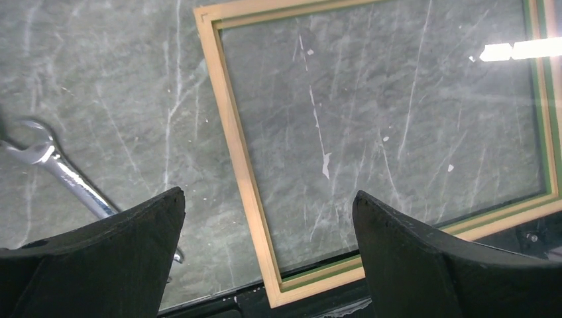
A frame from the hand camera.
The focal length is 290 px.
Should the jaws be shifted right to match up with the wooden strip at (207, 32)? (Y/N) N.
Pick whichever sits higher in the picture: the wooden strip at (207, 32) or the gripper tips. The wooden strip at (207, 32).
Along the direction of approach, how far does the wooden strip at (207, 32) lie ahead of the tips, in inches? Roughly 7.9 inches.
